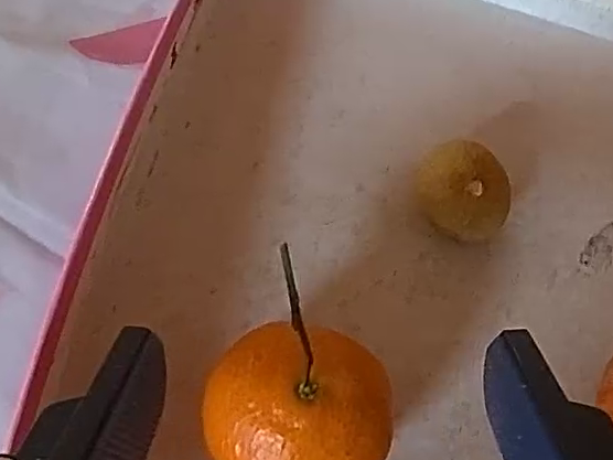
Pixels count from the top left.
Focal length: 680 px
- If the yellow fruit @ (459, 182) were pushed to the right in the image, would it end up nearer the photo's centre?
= no
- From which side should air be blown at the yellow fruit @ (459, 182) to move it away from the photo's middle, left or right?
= left
